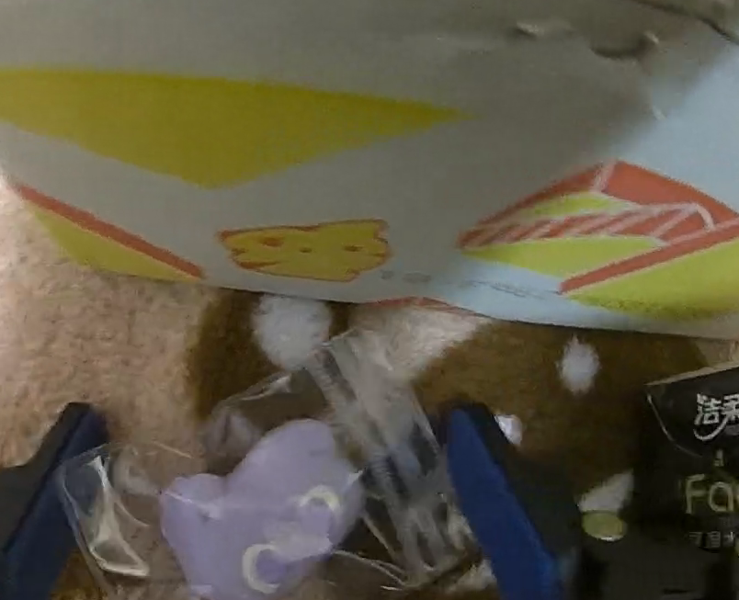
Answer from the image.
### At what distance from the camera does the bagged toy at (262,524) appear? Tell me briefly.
Roughly 94 millimeters.

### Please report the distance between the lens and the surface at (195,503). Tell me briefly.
93 millimeters from the camera.

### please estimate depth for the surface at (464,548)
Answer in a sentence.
That's 114 millimeters.

